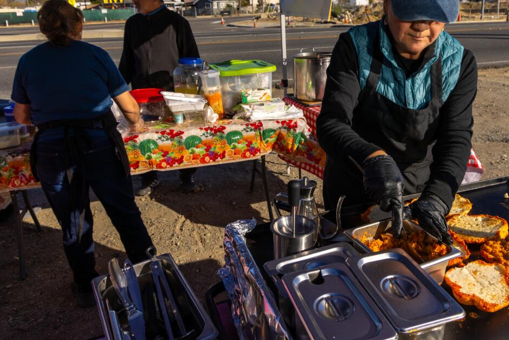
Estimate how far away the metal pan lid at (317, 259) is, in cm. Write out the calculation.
Edges: (265, 271), (354, 249)
Real size ≈ 27.3 cm
Apparent size = sqrt((354 - 265)^2 + (271 - 249)^2) = 92 px
Focal length ≈ 390 px
Distance = focal length * real size / apparent size = 390 * 27.3 / 92 = 115.7 cm
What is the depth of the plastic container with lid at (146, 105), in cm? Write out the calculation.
Edges: (130, 91), (167, 115)
Real size ≈ 36.9 cm
Apparent size = sqrt((167 - 130)^2 + (115 - 91)^2) = 44 px
Distance = focal length * real size / apparent size = 390 * 36.9 / 44 = 327.1 cm
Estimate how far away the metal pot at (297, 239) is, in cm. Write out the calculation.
Edges: (270, 231), (317, 231)
Real size ≈ 15.4 cm
Apparent size = 317 - 270 = 47 px
Distance = focal length * real size / apparent size = 390 * 15.4 / 47 = 127.8 cm
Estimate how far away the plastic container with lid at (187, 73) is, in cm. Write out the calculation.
Edges: (189, 57), (189, 94)
Real size ≈ 32.0 cm
Apparent size = 94 - 57 = 37 px
Distance = focal length * real size / apparent size = 390 * 32.0 / 37 = 337.3 cm
